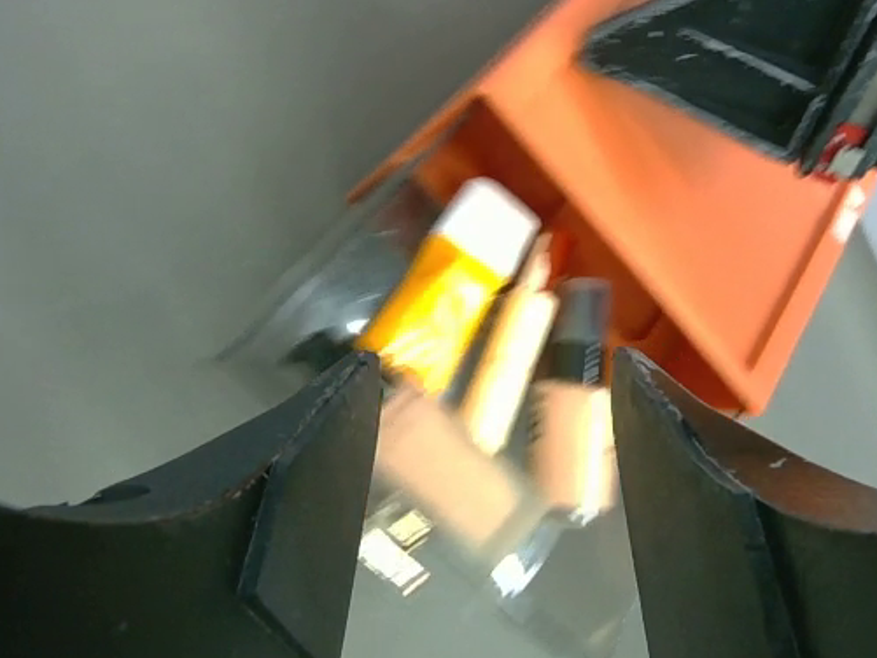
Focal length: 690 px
Question: I need to know whether the orange wooden box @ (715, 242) is less than 9 centimeters from the hand's fingertips. Return JSON.
Answer: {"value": false}

